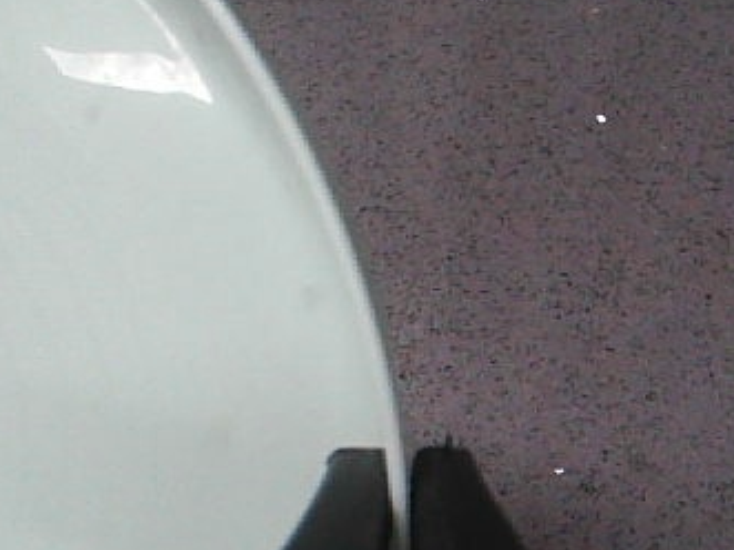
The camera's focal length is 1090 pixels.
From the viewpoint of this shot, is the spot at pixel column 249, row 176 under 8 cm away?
No.
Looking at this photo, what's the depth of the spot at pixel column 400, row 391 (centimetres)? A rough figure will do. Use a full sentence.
The spot at pixel column 400, row 391 appears at a camera distance of 43 cm.
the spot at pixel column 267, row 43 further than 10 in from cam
Yes.
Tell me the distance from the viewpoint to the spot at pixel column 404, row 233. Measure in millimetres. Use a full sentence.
The depth of the spot at pixel column 404, row 233 is 474 mm.
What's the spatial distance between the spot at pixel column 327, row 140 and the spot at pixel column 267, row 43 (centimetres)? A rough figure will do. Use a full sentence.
Taking depth into account, the spot at pixel column 327, row 140 and the spot at pixel column 267, row 43 are 7 cm apart.
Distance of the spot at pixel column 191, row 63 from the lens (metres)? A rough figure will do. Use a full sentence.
Measured from the camera, the spot at pixel column 191, row 63 is 0.14 m away.
